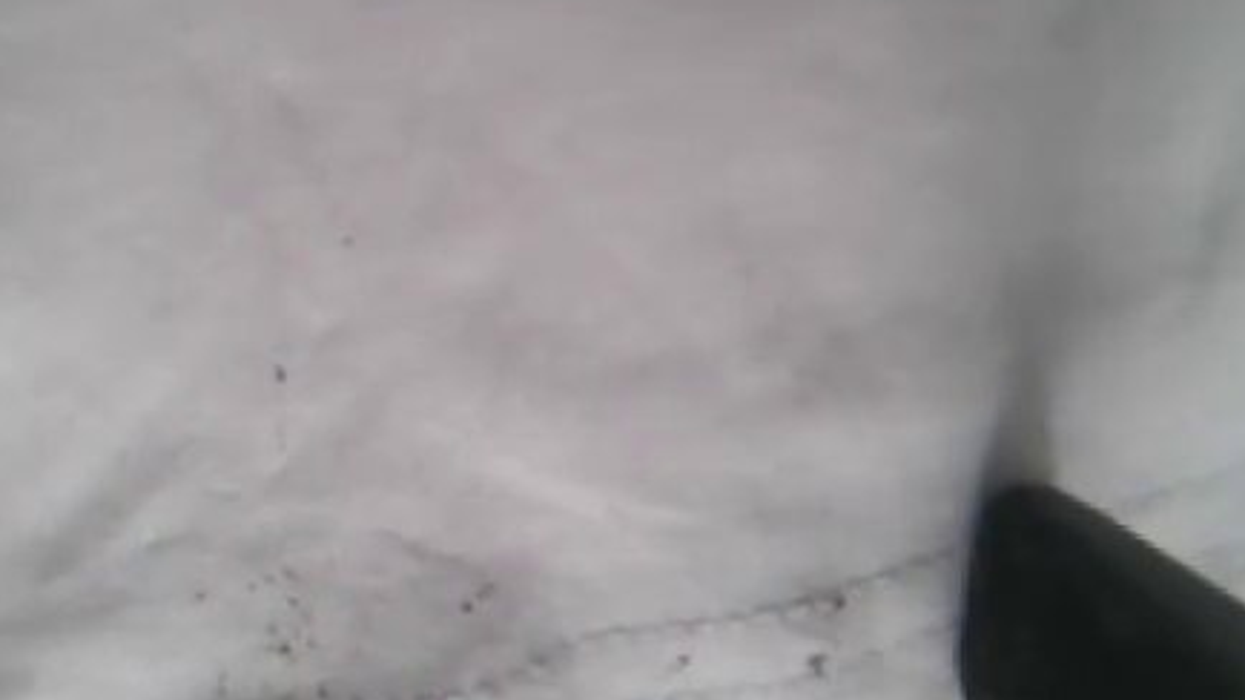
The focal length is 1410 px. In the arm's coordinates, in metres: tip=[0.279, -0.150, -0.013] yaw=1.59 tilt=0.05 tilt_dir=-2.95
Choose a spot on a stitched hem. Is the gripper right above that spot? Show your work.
Stitched hem: pixel (477, 695)
Spot straight below the gripper: (436, 570)
Gap right in the image: about 0.004 m
Gap up in the image: about -0.010 m
Image right, in the arm's axes = (cos(yaw), sin(yaw)) = (cos(1.59), sin(1.59)) = (-0.019, 1.000)
Image up, in the arm's axes = (-sin(yaw), cos(yaw)) = (-1.000, -0.019)
Move = gap right * image right + gap up * image up = 0.004 * (-0.019, 1.000) + (-0.010) * (-1.000, -0.019) = (0.010, 0.004) m
Target = tip + move = (0.279, -0.150) + (0.010, 0.004) = (0.289, -0.146) m
Distance to move = sqrt(0.010^2 + 0.004^2) = 0.011 m
Lined up (within 0.02 m)? 0.011 < 0.02, so yes
